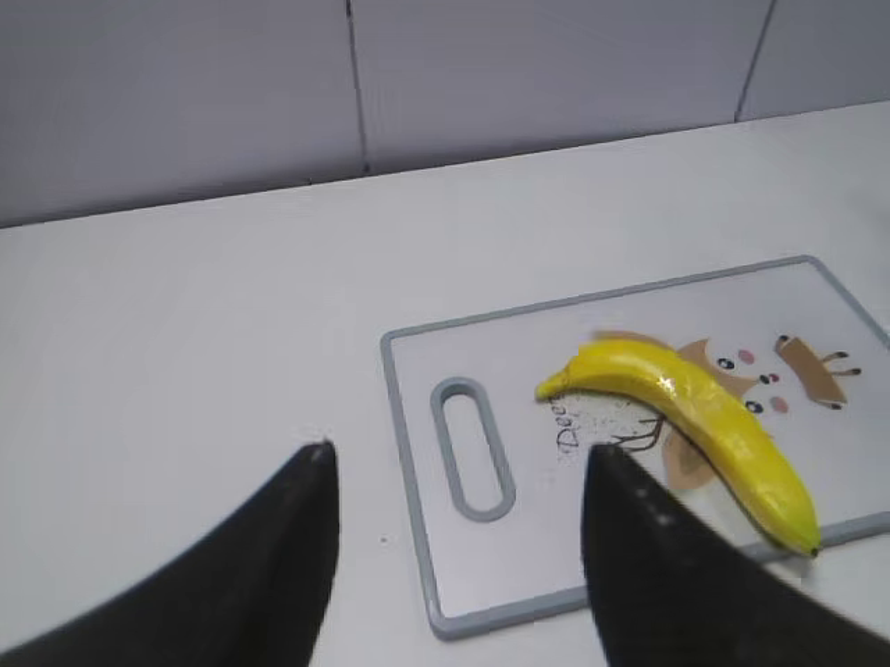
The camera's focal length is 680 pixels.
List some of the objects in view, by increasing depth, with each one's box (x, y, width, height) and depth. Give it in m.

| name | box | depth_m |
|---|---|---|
| yellow banana | [535, 339, 285, 217] | 0.397 |
| white cutting board | [382, 257, 508, 381] | 0.398 |

